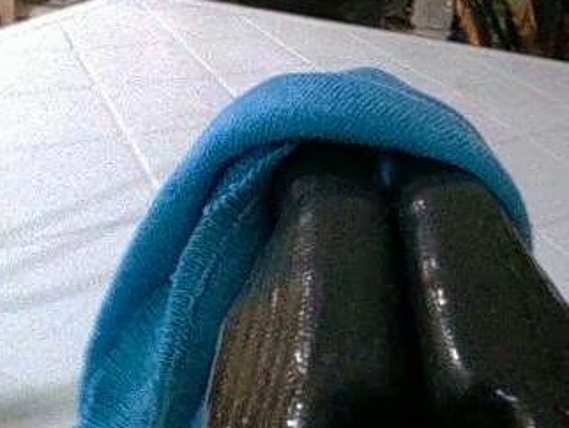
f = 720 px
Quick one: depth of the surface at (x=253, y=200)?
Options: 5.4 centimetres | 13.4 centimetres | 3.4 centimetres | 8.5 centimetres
8.5 centimetres
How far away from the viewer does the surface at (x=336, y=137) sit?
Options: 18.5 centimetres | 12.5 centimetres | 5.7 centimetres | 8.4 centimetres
8.4 centimetres
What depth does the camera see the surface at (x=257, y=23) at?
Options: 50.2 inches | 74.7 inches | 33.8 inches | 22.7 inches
33.8 inches
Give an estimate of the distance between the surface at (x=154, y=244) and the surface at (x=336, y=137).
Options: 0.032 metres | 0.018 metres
0.032 metres
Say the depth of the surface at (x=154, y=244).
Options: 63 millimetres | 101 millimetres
101 millimetres
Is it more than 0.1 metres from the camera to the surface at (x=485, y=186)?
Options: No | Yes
No
